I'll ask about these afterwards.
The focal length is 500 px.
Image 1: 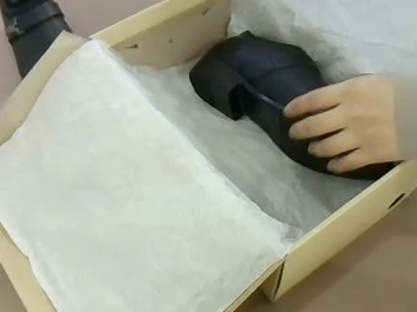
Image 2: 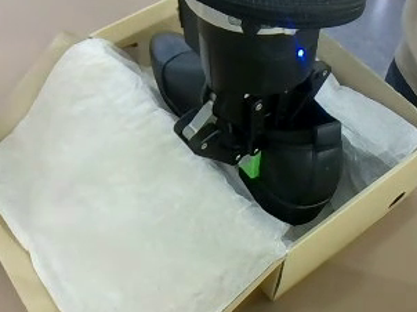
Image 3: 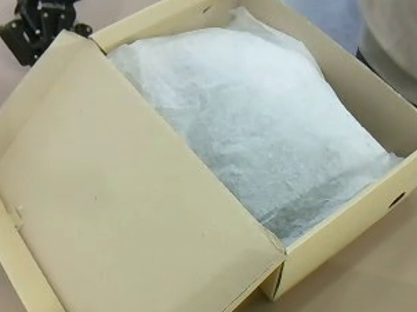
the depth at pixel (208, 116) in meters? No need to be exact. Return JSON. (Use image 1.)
{"answer_m": 0.62}
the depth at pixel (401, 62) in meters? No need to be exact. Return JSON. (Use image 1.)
{"answer_m": 0.49}
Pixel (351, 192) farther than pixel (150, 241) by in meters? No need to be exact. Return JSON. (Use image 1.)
{"answer_m": 0.10}
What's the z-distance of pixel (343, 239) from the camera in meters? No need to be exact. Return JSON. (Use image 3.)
{"answer_m": 0.48}
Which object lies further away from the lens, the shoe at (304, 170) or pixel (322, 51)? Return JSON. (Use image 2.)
{"answer": "pixel (322, 51)"}
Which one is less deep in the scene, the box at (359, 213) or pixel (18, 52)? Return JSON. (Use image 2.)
{"answer": "box at (359, 213)"}
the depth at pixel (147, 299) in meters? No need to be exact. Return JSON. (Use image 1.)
{"answer_m": 0.43}
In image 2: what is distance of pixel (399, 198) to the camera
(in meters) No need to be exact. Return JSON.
{"answer_m": 0.53}
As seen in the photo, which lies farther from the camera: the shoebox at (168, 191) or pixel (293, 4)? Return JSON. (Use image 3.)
{"answer": "pixel (293, 4)"}
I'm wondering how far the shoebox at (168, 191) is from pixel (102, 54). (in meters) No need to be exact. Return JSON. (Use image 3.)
{"answer_m": 0.18}
